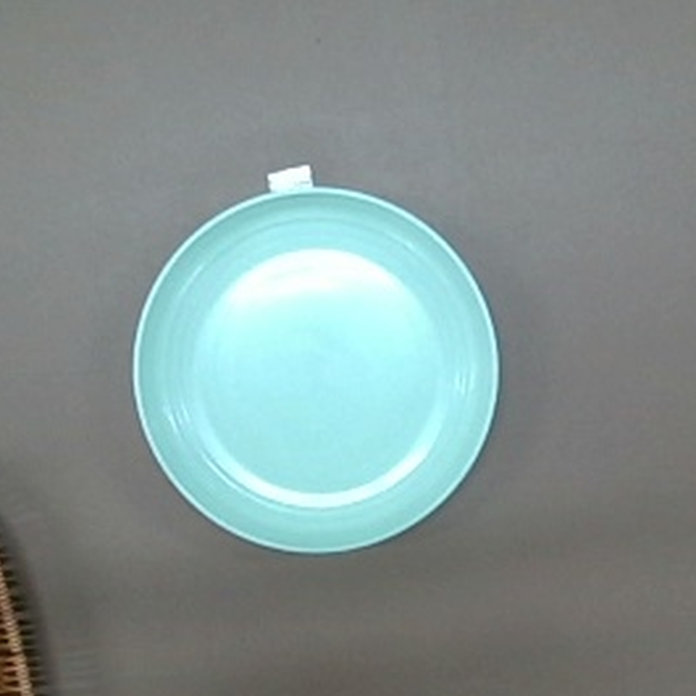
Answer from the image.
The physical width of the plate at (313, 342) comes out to 0.20 m.
